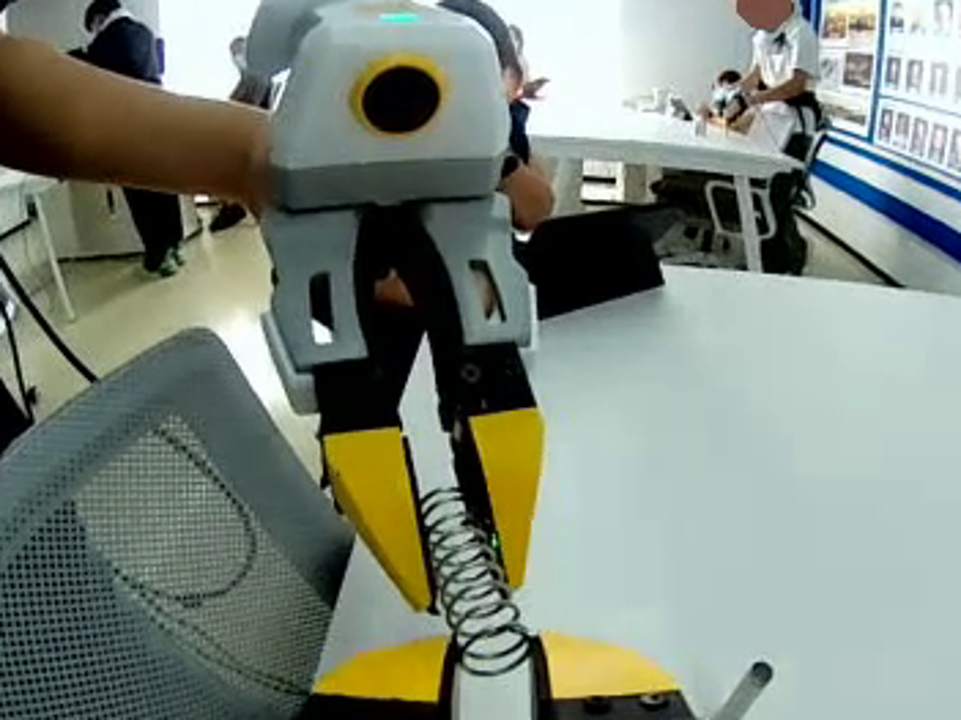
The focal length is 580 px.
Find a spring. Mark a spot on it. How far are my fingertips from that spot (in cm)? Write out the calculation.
Where the fingertips would meet: at (514, 628), depth ≈ 12.5 cm
Spring: at (472, 589), depth ≈ 12.9 cm
Ahead = object depth - fingertip depth = 12.9 - 12.5 = 0.4 cm
Right of the fingertips ≈ -1.0 cm
Down from the fingertips ≈ -0.9 cm
Distance = sqrt(ahead^2 + right^2 + down^2) = sqrt(0.4^2 + (-1.0)^2 + (-0.9)^2) = 1.4 cm
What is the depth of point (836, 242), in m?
3.562
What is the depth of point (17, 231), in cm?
371.3
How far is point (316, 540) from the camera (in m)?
0.334
